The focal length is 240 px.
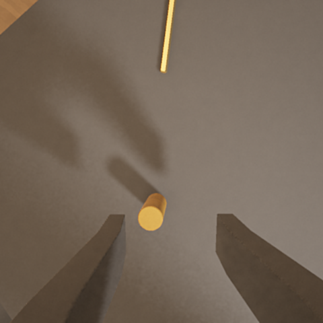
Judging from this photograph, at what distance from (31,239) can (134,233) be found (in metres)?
0.094

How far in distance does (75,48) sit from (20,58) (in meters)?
0.050

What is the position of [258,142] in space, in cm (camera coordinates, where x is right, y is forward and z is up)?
(7.4, 18.6, 1.5)

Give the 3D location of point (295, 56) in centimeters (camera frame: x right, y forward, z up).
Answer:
(9.8, 18.0, 7.7)

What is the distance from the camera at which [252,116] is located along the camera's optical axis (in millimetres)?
185

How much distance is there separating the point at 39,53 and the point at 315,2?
215 mm

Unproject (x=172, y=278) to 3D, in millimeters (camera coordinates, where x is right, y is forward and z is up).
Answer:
(9, 198, -97)

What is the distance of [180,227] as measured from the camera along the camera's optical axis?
195 mm

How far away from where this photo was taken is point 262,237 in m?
0.190

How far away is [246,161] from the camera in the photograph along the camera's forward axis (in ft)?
0.615

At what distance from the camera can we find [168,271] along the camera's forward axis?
7.79 inches

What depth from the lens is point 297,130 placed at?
0.183 metres

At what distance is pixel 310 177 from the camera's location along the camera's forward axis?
0.605ft

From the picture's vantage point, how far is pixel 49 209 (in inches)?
7.98

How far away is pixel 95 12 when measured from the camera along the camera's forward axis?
189mm
